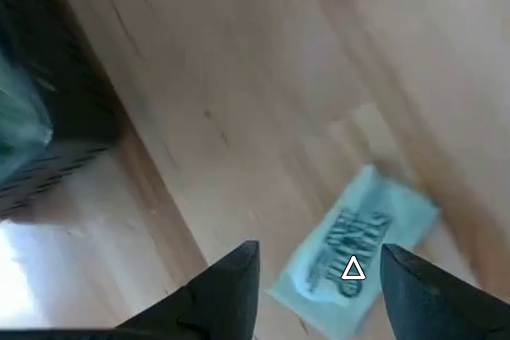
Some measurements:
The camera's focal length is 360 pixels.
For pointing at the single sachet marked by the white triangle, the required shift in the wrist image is down.
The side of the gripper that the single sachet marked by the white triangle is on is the right.
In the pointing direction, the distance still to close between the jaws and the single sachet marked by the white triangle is 19 mm.
